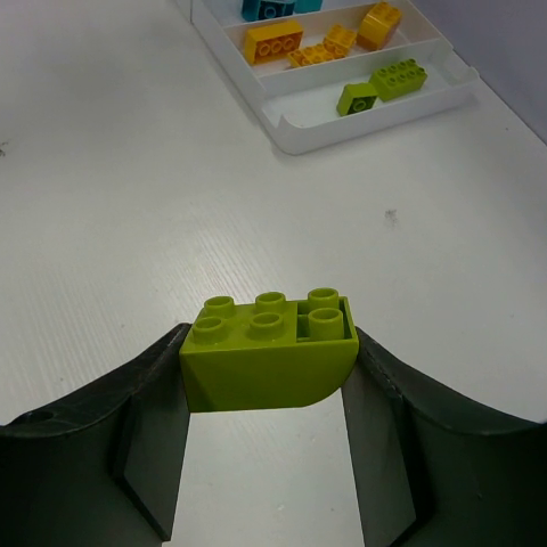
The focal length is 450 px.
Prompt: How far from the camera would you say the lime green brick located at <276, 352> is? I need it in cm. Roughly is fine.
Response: 12 centimeters

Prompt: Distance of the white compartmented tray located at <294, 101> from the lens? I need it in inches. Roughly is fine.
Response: 19 inches

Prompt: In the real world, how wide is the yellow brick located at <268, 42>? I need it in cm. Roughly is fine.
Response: 3 centimeters

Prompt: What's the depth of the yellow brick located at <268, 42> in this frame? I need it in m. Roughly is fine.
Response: 0.48 meters

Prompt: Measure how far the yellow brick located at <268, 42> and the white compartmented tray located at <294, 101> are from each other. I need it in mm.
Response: 72 millimeters

